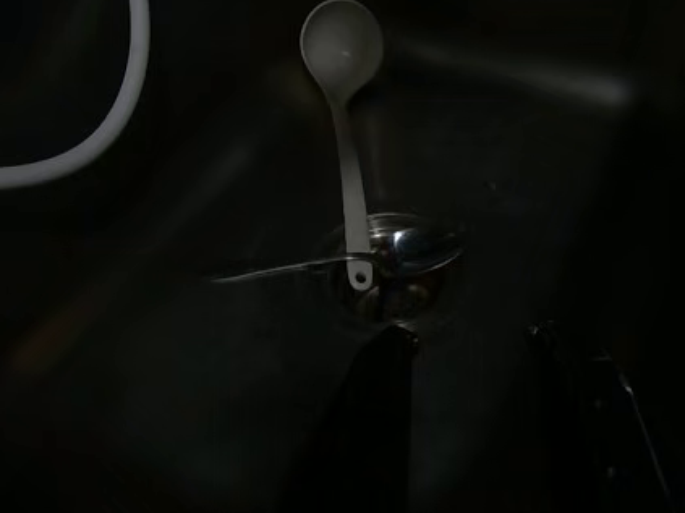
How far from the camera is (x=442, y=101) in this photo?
526 mm

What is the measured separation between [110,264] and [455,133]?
0.867 ft

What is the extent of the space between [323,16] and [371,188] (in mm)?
150

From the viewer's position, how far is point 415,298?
42.3cm

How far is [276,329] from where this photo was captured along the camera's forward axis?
0.411m

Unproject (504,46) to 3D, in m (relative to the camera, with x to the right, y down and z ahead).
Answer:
(0.131, -0.171, 0.521)

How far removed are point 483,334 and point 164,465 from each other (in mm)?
195

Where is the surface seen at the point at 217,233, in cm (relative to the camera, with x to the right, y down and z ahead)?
(-8.4, -1.6, 45.9)

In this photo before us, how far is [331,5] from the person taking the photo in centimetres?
52.3

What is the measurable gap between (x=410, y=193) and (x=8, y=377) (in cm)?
27.5

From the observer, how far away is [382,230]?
0.456m

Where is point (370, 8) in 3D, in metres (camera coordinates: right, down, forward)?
(0.023, -0.203, 0.539)

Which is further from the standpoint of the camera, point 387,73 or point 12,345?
point 387,73

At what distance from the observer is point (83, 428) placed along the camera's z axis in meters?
0.375

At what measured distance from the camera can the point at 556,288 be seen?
40.6cm

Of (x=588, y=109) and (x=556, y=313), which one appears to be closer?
(x=556, y=313)

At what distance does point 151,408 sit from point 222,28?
0.858ft

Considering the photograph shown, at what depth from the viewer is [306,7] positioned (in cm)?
52.4

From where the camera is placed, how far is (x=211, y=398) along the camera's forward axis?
0.383m

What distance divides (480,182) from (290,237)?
0.142m

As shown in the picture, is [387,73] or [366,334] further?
[387,73]
